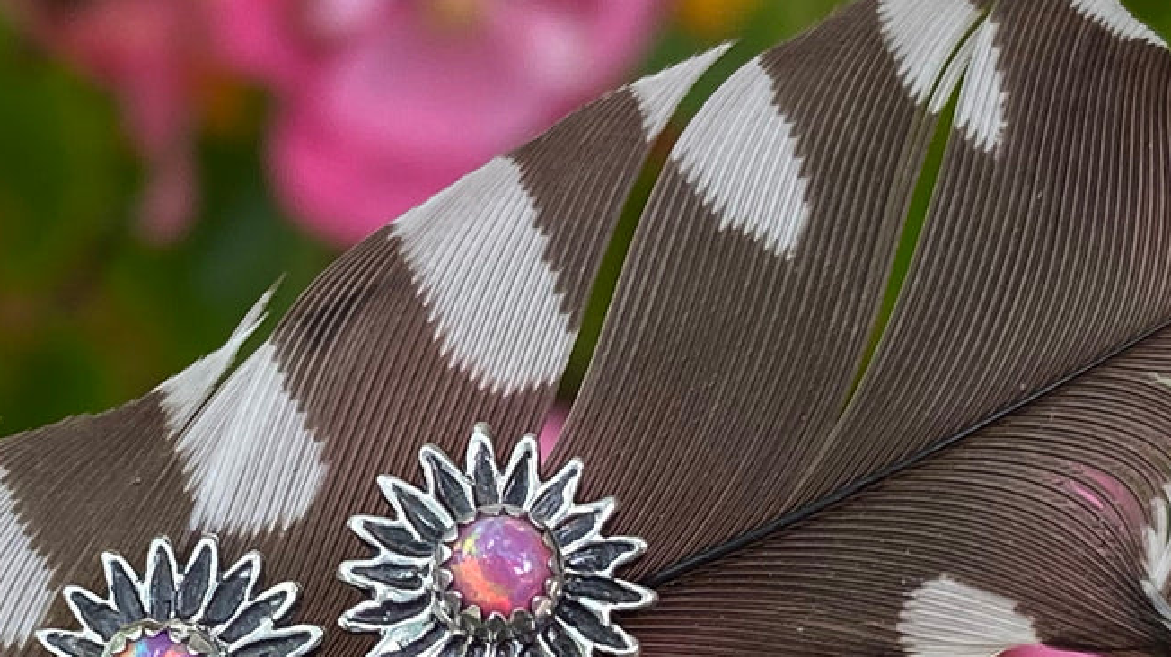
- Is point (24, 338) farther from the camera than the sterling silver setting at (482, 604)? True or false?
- true
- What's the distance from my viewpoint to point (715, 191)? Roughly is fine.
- It's about 10 cm away.
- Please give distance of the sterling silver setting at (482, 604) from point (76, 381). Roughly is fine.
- They're about 10 cm apart.
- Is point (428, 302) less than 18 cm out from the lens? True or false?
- true
